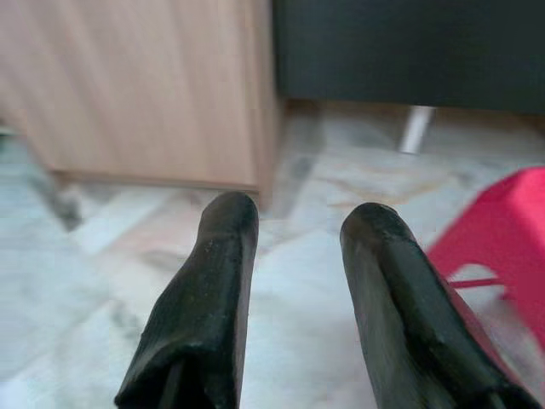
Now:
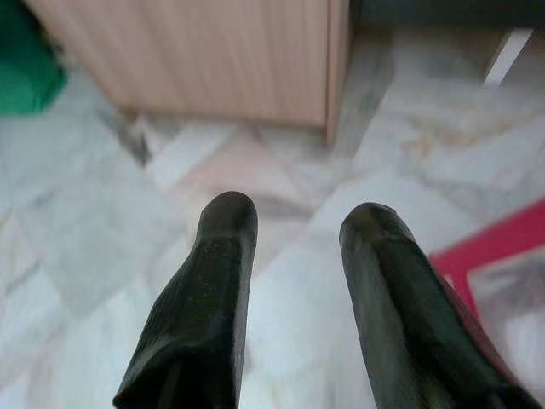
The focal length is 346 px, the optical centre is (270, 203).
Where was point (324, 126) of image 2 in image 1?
[257, 187]
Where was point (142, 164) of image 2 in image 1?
[69, 230]
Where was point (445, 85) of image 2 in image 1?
[368, 154]
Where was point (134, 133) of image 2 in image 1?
[65, 199]
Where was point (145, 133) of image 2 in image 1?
[77, 199]
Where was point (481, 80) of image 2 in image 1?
[397, 149]
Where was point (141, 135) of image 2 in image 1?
[73, 202]
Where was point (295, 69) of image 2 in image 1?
[223, 132]
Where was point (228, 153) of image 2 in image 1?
[163, 217]
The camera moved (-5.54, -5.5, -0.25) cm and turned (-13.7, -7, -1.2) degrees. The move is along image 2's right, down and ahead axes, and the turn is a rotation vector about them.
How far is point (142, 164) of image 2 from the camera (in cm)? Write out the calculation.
Same point in image 1: (69, 230)
Lens distortion: small
Without the rotation = (69, 230) rotated by (13.7, 7, 1.2) degrees = (121, 144)
Disparity in x = 121 - 142 = -21 px
Pixels from centre = 121 - 270 = -149 px
Depth = (focal length * move right - pixels from centre * move ahead) / disparity = (346 * (-5.54) - (-149) * (-0.25)) / (-21) = (-1916.84 - 37.25) / (-21) = -1954.09 / (-21) = 93.1 cm
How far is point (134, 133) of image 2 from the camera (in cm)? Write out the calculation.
Same point in image 1: (65, 199)
Lens distortion: small
Without the rotation = (65, 199) rotated by (13.7, 7, 1.2) degrees = (114, 113)
Disparity in x = 114 - 134 = -20 px
Pixels from centre = 114 - 270 = -156 px
Depth = (focal length * move right - pixels from centre * move ahead) / disparity = (346 * (-5.54) - (-156) * (-0.25)) / (-20) = (-1916.84 - 39) / (-20) = -1955.84 / (-20) = 97.8 cm
